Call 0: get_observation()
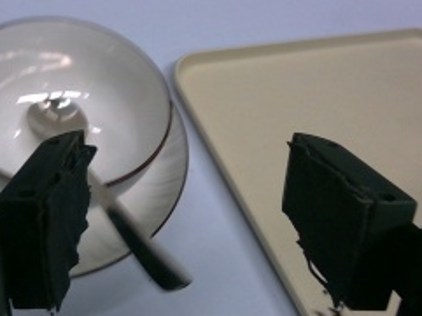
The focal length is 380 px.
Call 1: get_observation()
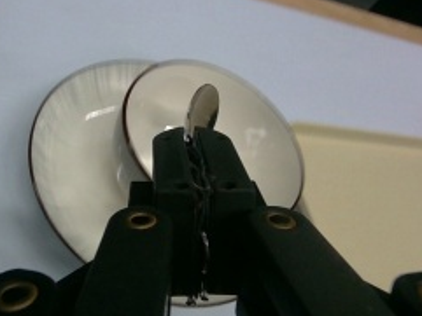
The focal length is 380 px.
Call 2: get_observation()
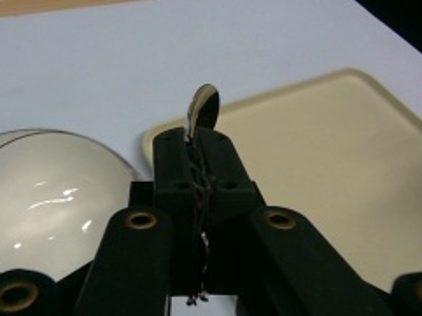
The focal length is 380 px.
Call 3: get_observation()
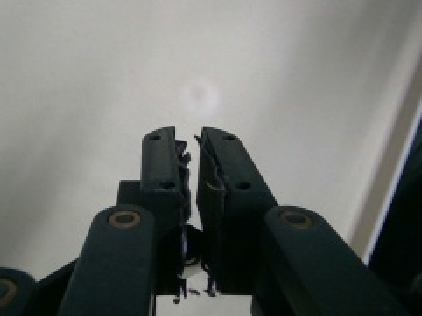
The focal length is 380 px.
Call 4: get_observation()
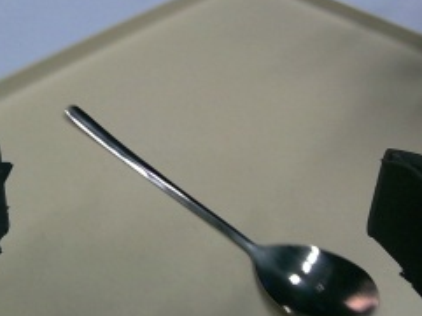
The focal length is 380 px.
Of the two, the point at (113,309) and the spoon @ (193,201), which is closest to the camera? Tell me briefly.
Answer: The point at (113,309) is closest.
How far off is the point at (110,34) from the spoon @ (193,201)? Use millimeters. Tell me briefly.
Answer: That's roughly 154 millimeters.
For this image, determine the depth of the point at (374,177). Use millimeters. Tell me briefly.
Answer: It's 235 millimeters away.
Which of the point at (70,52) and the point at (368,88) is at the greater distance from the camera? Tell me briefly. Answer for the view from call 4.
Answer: I'd go with the point at (368,88).
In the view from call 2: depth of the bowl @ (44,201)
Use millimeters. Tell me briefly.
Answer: Maybe 256 millimeters.
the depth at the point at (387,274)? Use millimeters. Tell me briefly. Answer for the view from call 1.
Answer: Roughly 323 millimeters.
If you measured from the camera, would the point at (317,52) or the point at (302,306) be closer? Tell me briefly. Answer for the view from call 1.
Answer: The point at (302,306) is closer to the camera.
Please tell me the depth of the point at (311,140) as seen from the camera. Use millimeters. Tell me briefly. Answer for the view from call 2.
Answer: About 461 millimeters.
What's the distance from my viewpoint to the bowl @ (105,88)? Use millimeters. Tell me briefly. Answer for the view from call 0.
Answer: That's 222 millimeters.
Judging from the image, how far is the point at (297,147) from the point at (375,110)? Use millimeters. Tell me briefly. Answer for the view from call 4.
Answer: I'd say 76 millimeters.
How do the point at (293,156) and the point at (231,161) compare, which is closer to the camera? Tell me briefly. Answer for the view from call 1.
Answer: The point at (231,161) is the nearer one.
